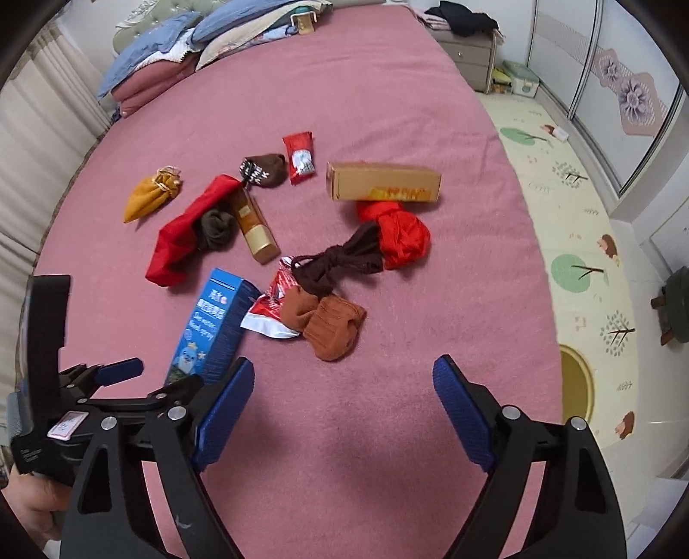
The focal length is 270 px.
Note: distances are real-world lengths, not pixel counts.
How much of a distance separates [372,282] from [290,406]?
0.15 metres

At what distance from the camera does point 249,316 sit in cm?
25.1

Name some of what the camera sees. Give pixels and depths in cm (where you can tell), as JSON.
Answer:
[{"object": "play mat", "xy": [572, 240]}, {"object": "red snack packet", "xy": [299, 156], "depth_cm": 33.3}, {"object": "rust sock", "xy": [336, 331], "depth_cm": 23.5}, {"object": "brown carton", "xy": [383, 183], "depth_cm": 25.7}]

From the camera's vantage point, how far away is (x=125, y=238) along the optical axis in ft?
1.35

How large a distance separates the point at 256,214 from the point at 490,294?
0.29 meters

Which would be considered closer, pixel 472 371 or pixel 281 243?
pixel 472 371

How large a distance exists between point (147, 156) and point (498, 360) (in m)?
0.90

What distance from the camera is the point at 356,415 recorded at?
230 mm

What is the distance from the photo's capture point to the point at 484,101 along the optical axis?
3.505 feet

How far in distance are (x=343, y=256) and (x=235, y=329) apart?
0.14 m

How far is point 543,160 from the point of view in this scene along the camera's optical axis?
0.87 meters

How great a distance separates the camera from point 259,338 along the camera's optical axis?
0.896ft

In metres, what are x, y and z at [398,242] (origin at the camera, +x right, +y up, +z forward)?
(0.052, 0.044, 0.241)

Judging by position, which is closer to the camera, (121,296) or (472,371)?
(472,371)

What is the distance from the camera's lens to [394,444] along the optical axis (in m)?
0.21

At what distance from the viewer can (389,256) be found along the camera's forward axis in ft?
0.84

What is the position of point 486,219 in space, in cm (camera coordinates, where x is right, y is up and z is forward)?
(17.4, 8.4, 28.0)

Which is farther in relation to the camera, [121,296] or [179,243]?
[121,296]
